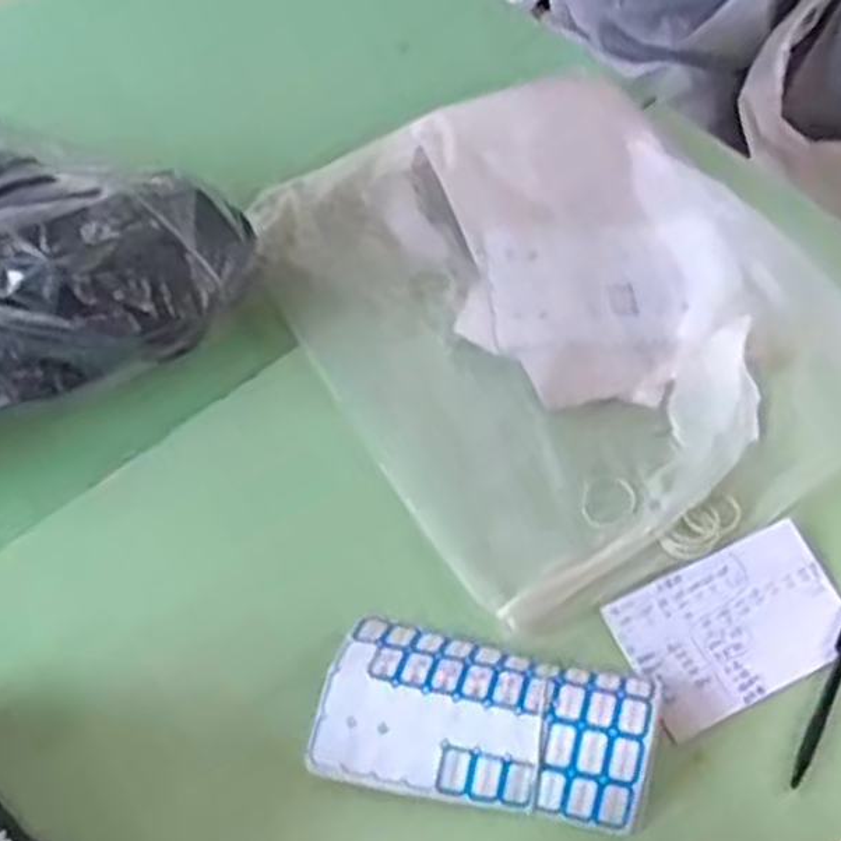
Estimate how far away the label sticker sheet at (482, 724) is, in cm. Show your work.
Edges: (322, 689), (650, 765)
Real size ≈ 21.1 cm
Apparent size = √((650 - 322)² + (765 - 689)²) = 337 px
Focal length ≈ 1120 px
Depth = focal length · real size / apparent size = 1120 · 21.1 / 337 = 70.1 cm
